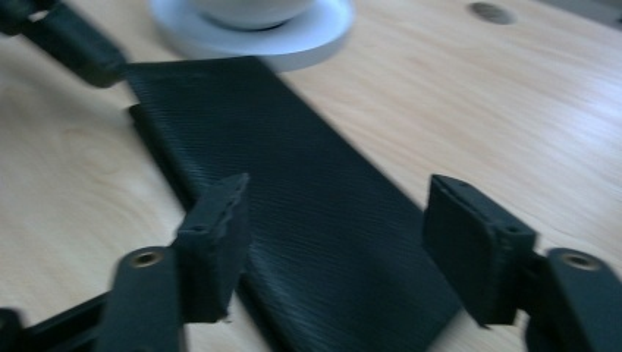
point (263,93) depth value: 0.191 m
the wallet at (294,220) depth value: 0.142 m
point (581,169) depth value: 0.211 m
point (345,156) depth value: 0.169 m
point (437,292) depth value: 0.115 m
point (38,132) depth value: 0.177 m
